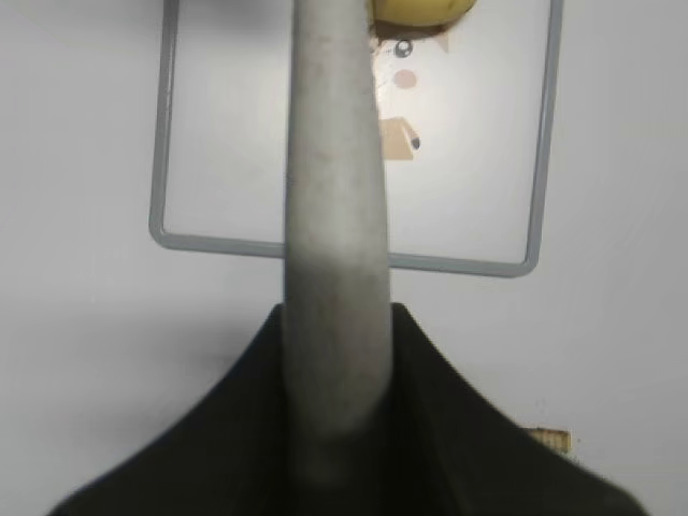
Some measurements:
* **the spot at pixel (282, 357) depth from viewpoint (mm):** 98
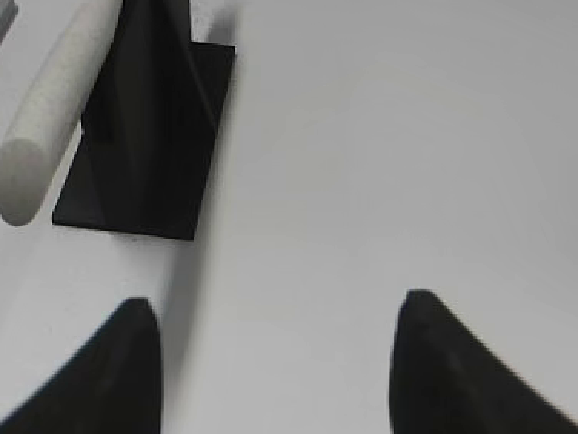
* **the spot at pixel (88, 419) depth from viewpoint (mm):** 83
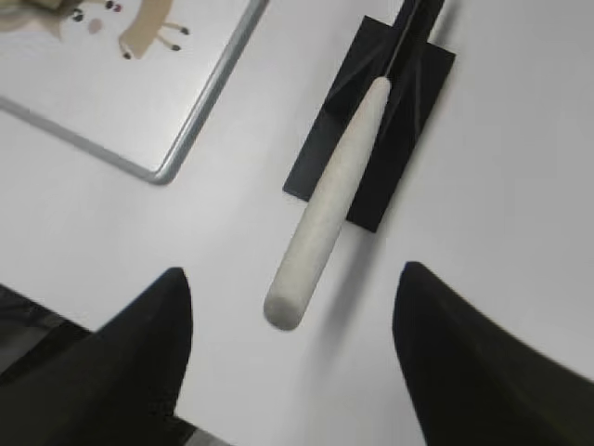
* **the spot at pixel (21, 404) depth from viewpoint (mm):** 63
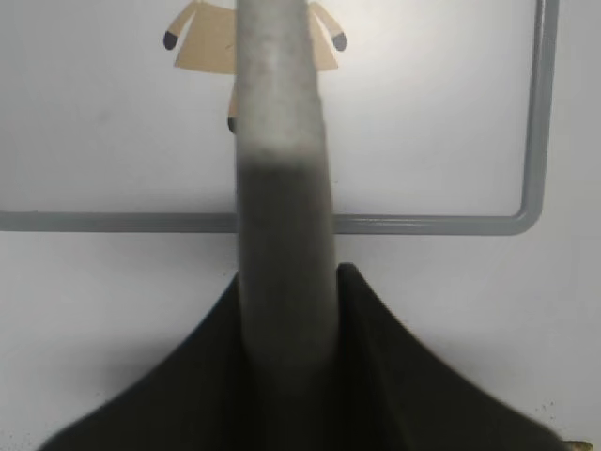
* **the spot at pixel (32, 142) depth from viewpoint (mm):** 186
